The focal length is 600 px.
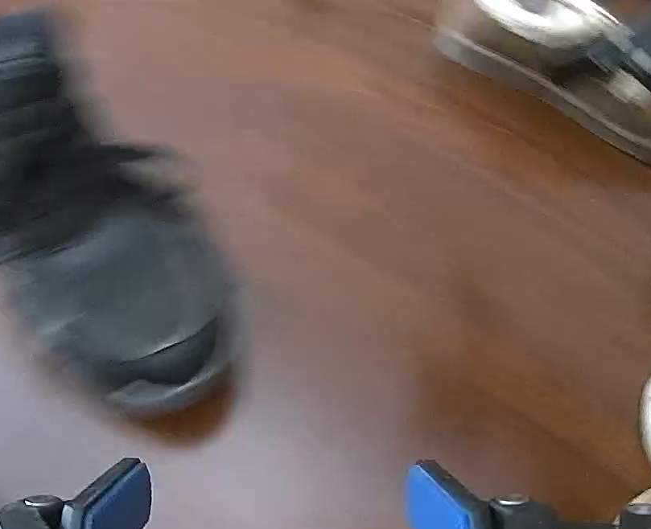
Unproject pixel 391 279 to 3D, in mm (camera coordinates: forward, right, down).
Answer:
(298, 33, 7)

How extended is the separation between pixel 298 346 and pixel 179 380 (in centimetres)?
5.8

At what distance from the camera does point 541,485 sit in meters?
0.244

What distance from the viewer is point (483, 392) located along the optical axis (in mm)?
268

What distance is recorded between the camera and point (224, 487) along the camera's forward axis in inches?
8.95

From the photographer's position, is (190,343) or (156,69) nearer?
(190,343)

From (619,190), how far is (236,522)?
1.022 ft

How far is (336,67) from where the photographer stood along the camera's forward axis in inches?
15.51

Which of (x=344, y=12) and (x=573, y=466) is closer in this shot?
(x=573, y=466)

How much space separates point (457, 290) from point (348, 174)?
91 mm

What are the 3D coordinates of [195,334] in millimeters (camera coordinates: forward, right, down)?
(242, -53, 28)

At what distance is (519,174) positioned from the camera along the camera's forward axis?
355 mm

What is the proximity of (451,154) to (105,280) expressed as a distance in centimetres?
21.7

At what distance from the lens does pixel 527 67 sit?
0.403 meters

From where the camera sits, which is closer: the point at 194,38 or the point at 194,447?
the point at 194,447

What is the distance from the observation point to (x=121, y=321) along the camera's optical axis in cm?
23.8

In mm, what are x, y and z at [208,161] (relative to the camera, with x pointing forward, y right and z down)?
(331, -65, -59)

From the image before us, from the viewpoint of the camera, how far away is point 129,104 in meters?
0.354

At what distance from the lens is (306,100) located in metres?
0.370

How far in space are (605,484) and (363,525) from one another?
121mm

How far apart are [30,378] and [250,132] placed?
188mm
